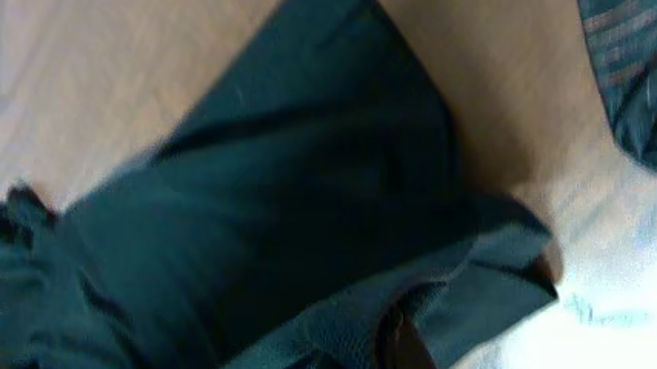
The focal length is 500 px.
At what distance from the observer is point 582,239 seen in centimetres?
24.1

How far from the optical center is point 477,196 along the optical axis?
0.264m

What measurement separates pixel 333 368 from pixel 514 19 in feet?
0.697

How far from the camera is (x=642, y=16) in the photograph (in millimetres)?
198

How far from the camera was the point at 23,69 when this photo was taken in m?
0.457

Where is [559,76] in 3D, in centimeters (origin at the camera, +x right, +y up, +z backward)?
(11.1, 5.2, -22.9)

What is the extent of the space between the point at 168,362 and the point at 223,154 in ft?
0.654

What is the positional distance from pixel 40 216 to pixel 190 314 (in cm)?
19.4

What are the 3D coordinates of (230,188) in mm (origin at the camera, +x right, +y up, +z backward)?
(-68, -3, -357)

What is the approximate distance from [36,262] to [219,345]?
0.753 feet

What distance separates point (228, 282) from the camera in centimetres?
37.9

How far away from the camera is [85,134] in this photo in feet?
1.418

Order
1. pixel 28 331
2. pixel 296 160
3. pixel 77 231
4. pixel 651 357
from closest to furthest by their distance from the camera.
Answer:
pixel 651 357, pixel 296 160, pixel 77 231, pixel 28 331

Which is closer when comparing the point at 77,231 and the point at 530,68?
the point at 530,68

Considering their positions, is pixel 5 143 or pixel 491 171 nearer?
pixel 491 171

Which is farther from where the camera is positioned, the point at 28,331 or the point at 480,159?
the point at 28,331

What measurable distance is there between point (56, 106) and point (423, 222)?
34.1cm

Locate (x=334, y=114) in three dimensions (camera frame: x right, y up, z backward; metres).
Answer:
(0.004, 0.042, -0.302)

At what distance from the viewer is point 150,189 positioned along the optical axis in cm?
40.2

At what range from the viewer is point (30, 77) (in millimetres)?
455

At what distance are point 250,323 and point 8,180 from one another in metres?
0.307

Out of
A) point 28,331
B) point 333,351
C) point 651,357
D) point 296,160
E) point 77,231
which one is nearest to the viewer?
point 333,351

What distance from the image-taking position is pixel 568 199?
9.43 inches
